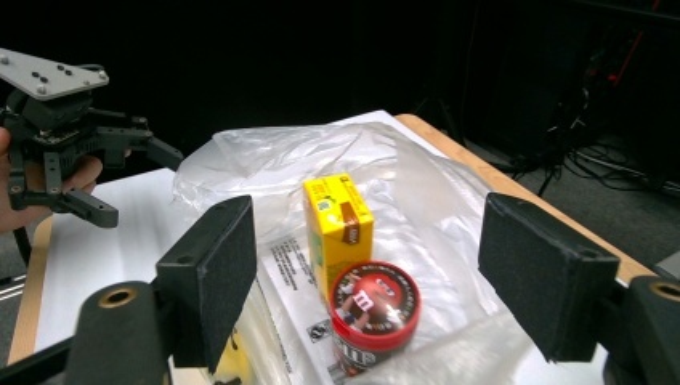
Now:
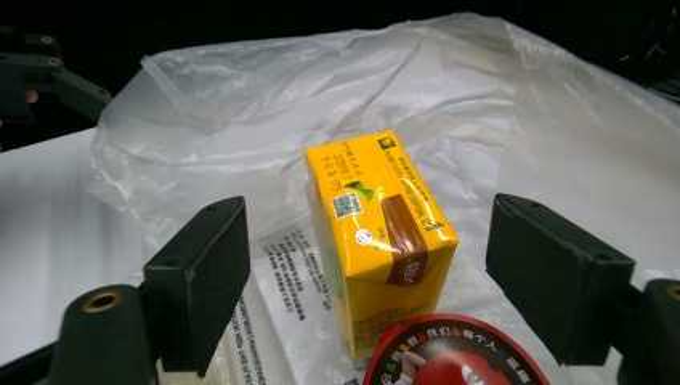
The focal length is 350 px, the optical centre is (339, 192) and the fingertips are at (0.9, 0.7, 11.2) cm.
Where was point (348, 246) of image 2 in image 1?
[324, 221]
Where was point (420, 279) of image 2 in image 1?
[358, 241]
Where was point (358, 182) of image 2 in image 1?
[329, 196]
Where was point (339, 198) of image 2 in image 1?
[320, 202]
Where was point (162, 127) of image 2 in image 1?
[218, 172]
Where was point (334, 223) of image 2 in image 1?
[317, 213]
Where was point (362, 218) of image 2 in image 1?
[331, 211]
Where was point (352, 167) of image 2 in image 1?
[326, 190]
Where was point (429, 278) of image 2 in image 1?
[362, 240]
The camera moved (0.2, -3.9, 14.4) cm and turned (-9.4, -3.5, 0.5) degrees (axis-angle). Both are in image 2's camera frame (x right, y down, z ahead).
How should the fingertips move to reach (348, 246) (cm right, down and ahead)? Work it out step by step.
In image 1: (324, 221)
Lens distortion: small
Without the rotation = (324, 221) rotated by (9.4, 3.5, -0.5) degrees = (345, 163)
Parallax in y = 163 - 246 = -83 px
Pixels from centre = 163 - 192 = -29 px
Depth = (focal length * move down - pixels from centre * move ahead) / parallax = (350 * (-3.9) - (-29) * 14.4) / (-83) = (-1365 - (-417.6)) / (-83) = -947.4 / (-83) = 11.4 cm
Right of the camera = (x - centre x) * depth / focal length = (348 - 339) * 11.4 / 350 = 0.3 cm
Down from the camera = (y - centre y) * depth / focal length = (246 - 192) * 11.4 / 350 = 1.8 cm
From the fingertips = (right, down, depth) - fingertips = (0.3, 1.8, 11.4) - (0.9, 0.7, 11.2) = (-0.6, 1.1, 0.2) cm
Between the fingers? maybe
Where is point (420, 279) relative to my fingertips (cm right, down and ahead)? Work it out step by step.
In image 1: (358, 241)
Lens distortion: small
Without the rotation = (358, 241) rotated by (9.4, 3.5, -0.5) degrees = (379, 183)
Parallax in y = 183 - 279 = -96 px
Pixels from centre = 183 - 192 = -9 px
Depth = (focal length * move down - pixels from centre * move ahead) / parallax = (350 * (-3.9) - (-9) * 14.4) / (-96) = (-1365 - (-129.6)) / (-96) = -1235.4 / (-96) = 12.9 cm
Right of the camera = (x - centre x) * depth / focal length = (420 - 339) * 12.9 / 350 = 3.0 cm
Down from the camera = (y - centre y) * depth / focal length = (279 - 192) * 12.9 / 350 = 3.2 cm
From the fingertips = (right, down, depth) - fingertips = (3.0, 3.2, 12.9) - (0.9, 0.7, 11.2) = (2.1, 2.5, 1.7) cm
Between the fingers? no
